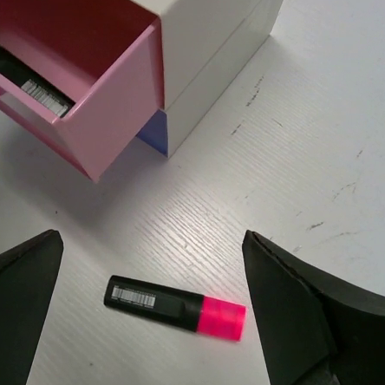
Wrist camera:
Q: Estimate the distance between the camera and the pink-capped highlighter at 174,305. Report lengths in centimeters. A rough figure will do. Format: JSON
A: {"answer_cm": 25}
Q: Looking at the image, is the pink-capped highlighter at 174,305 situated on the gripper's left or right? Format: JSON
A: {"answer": "right"}
